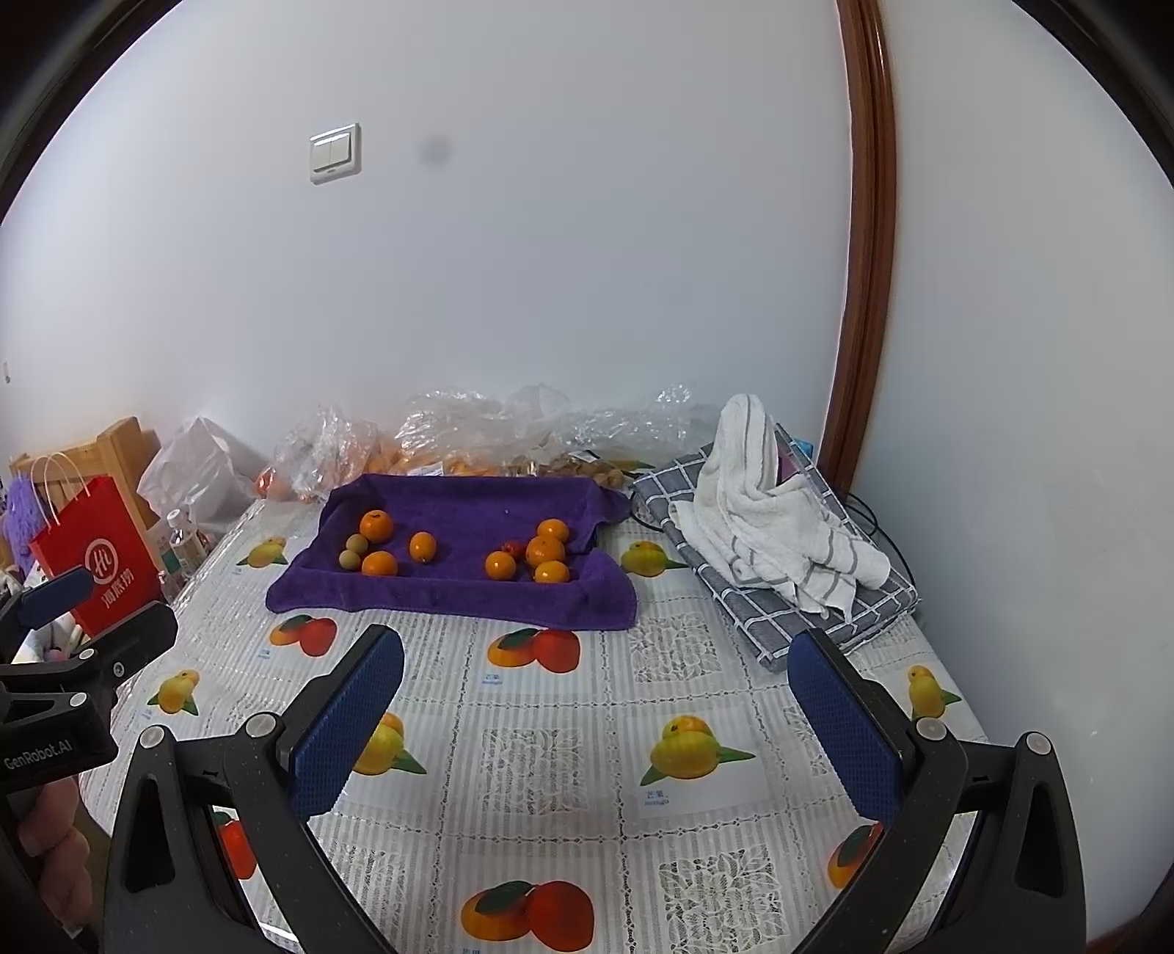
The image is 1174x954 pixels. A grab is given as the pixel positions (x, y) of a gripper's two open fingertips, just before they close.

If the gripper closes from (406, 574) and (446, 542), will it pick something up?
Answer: Yes

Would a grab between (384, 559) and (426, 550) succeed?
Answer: No

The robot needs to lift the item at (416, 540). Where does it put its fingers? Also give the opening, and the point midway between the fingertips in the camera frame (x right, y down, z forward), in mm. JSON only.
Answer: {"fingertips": [[404, 563], [447, 552]], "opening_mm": 51, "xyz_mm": [-191, 65, 482]}

